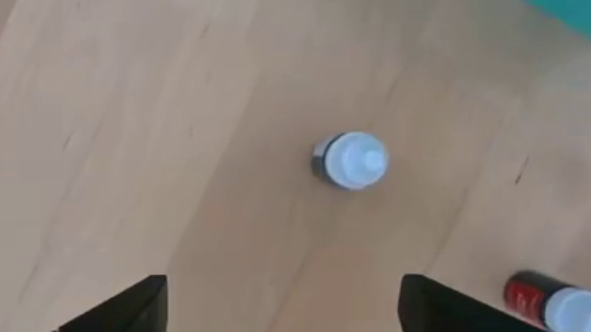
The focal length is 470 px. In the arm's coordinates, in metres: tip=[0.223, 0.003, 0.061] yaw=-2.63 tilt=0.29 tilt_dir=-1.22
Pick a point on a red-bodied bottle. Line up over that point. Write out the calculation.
Red-bodied bottle: pixel (570, 311)
Spot straight below the gripper: (246, 255)
Error right in the picture ≈ 0.109 m
Error up in the picture ≈ -0.016 m
Picture right, in the arm's axes = (cos(yaw), sin(yaw)) = (cos(-2.63), sin(-2.63)) = (-0.872, -0.490)
Picture up, in the arm's axes = (-sin(yaw), cos(yaw)) = (0.490, -0.872)
Move = error right · picture right + error up · picture up = 0.109 · (-0.872, -0.490) + (-0.016) · (0.490, -0.872) = (-0.103, -0.039) m
New position = tip + move = (0.223, 0.003) + (-0.103, -0.039) = (0.120, -0.036) m
Distance to move = √((-0.103)² + (-0.039)²) = 0.110 m
Lined up to begin with (within 0.02 m)? 0.110 ≥ 0.02, so no
